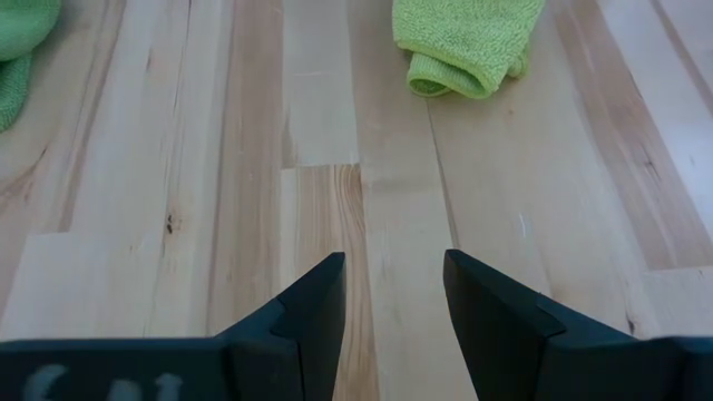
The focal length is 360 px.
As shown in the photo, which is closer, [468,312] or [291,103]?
[468,312]

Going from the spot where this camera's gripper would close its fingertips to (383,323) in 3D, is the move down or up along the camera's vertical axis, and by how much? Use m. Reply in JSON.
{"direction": "down", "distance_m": 0.036}

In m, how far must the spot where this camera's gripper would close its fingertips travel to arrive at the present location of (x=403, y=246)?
0.07

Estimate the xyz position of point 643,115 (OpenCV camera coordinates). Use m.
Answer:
(0.170, -0.053, 0.214)

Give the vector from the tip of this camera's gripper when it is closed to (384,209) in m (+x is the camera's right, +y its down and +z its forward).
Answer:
(0.003, -0.016, 0.081)

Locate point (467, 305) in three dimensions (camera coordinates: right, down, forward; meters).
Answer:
(0.026, 0.025, 0.087)

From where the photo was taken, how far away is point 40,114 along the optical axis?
21.6cm

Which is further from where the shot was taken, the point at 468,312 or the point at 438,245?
the point at 438,245

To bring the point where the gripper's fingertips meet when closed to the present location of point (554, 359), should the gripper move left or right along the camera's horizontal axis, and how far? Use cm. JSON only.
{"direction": "right", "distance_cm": 2.0}

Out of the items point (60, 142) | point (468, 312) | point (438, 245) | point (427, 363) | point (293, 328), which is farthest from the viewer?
point (60, 142)

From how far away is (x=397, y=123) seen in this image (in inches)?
8.35

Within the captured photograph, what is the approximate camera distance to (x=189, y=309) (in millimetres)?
171

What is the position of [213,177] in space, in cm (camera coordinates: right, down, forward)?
(-8.1, -1.5, 19.8)

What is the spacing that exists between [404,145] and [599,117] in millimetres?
119

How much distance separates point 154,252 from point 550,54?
26.5cm

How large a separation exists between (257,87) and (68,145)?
0.11 metres

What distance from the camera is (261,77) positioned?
0.743 feet

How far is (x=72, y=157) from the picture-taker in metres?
0.20

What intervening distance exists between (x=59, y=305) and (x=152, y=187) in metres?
0.07

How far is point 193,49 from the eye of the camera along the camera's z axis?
0.24m

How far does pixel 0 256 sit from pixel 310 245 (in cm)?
15.7

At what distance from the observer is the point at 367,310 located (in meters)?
0.17

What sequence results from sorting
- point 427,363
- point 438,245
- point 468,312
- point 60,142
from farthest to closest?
point 60,142 > point 438,245 > point 427,363 > point 468,312

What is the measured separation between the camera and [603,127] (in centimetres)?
21.1

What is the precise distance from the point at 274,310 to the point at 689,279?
0.683 ft

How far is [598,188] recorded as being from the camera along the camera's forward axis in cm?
19.5
